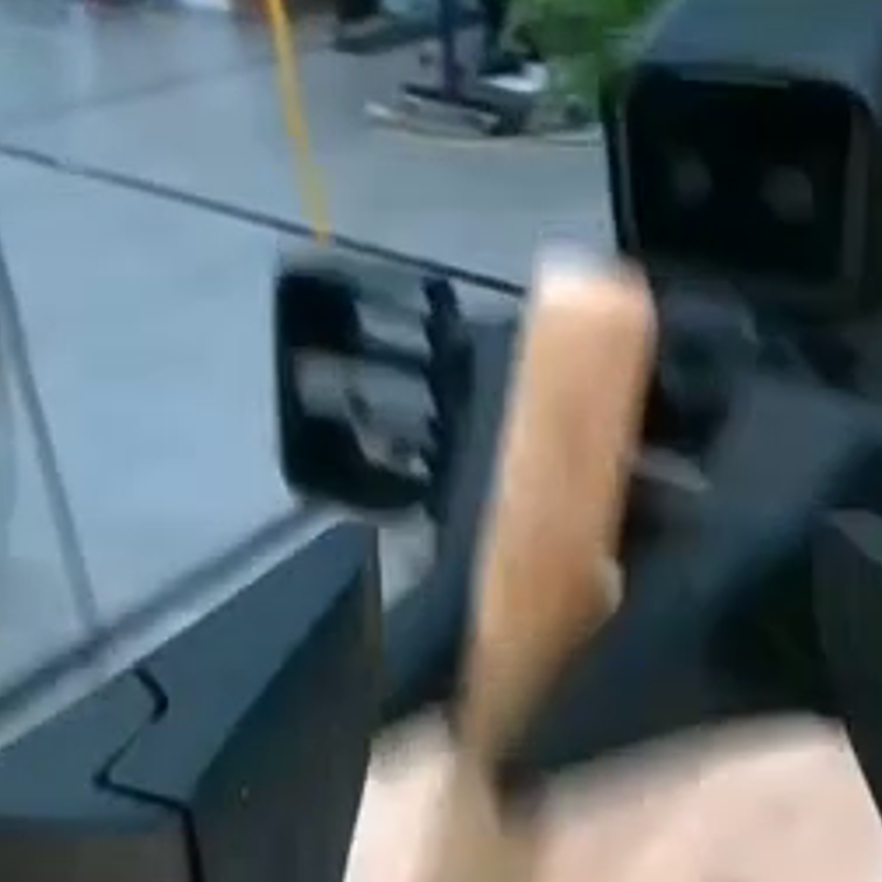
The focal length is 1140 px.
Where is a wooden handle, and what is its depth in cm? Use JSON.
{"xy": [551, 579], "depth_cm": 15.1}
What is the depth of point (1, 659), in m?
1.96
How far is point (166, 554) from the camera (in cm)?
222.9
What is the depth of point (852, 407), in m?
0.18
